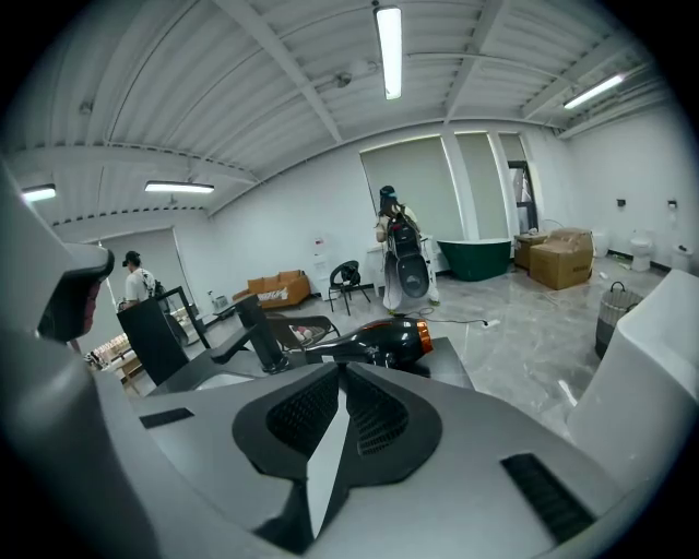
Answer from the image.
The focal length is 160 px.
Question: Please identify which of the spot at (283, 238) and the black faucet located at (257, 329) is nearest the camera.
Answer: the black faucet located at (257, 329)

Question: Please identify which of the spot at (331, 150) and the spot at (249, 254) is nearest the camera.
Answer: the spot at (331, 150)

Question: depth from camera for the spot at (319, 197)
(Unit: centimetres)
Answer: 287cm

